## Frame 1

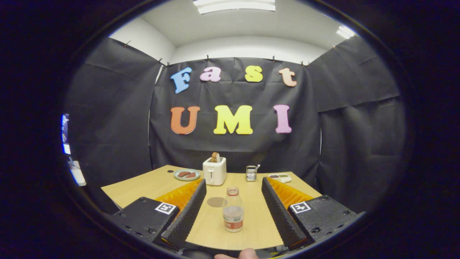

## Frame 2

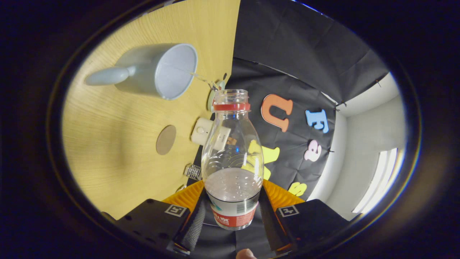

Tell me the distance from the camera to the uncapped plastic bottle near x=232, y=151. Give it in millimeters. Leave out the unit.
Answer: 96
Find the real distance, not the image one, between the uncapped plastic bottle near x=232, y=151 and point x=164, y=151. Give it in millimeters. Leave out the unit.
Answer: 331
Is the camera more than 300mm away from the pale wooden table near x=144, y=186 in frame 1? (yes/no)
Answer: yes
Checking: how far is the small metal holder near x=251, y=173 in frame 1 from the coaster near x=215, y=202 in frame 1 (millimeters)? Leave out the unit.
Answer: 344
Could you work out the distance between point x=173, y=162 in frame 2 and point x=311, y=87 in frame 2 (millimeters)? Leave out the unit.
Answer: 1463
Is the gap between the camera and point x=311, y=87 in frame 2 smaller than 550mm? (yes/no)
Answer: no
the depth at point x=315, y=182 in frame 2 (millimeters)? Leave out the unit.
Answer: 1031
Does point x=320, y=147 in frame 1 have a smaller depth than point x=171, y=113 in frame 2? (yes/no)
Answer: no
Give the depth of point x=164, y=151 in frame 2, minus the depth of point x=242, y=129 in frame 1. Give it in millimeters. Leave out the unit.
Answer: -685
